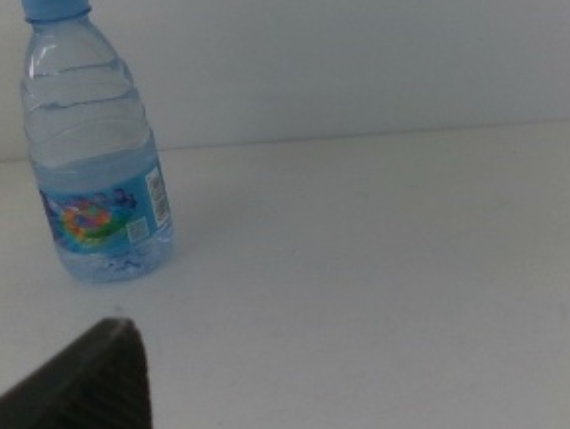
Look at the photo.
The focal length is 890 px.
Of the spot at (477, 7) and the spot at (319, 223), the spot at (319, 223) is lower.
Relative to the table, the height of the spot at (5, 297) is 0.0 cm.
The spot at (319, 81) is 4.8 cm above the table.
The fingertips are 18.3 cm off the table.
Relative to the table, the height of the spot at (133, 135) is 8.2 cm.
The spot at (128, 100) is 9.9 cm above the table.
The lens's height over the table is 26.2 cm.
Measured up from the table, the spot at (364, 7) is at 10.1 cm.
